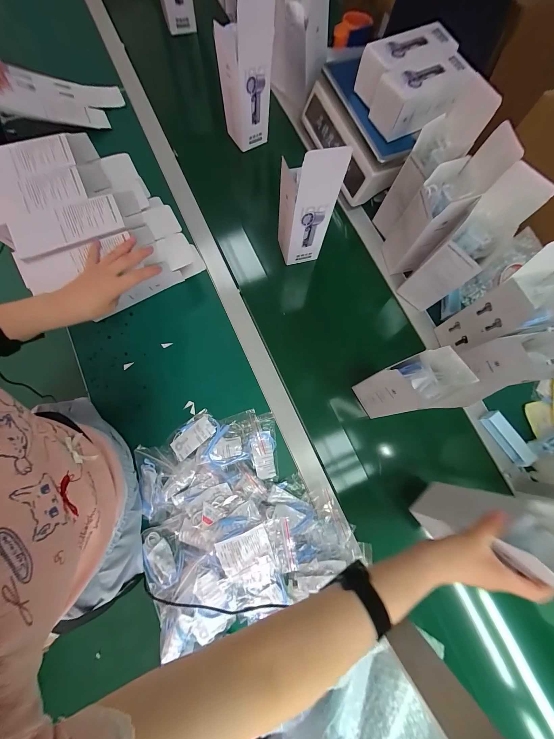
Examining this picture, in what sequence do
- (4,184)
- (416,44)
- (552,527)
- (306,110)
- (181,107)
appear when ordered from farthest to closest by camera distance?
(181,107) > (306,110) > (4,184) > (416,44) > (552,527)

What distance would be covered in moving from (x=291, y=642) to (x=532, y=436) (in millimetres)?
575

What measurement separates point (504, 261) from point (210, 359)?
647 mm

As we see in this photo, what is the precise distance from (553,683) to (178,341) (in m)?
1.09

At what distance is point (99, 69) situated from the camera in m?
0.74

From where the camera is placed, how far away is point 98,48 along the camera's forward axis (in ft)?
2.31

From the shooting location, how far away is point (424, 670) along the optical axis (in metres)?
0.27

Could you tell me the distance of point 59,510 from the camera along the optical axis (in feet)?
0.71

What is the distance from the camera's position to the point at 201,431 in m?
0.48

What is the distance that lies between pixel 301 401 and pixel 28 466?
0.75 m

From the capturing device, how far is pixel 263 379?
813mm

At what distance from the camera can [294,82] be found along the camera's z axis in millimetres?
669

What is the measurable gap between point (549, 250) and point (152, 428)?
654 mm

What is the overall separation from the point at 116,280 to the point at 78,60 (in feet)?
2.88

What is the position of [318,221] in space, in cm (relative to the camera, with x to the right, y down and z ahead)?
(7.5, -26.5, 48.5)

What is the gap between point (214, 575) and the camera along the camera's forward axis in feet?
1.36

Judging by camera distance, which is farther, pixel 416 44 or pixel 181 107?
pixel 181 107

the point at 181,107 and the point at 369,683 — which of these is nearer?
the point at 369,683

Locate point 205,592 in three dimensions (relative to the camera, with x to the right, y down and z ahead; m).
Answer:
(-0.109, 0.340, 0.412)

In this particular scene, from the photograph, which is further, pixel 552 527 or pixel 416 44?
pixel 416 44

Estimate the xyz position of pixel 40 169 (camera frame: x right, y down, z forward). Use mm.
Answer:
(-385, -324, 438)

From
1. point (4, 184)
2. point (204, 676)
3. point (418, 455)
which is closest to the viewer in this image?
point (204, 676)

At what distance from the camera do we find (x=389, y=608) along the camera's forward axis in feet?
0.94
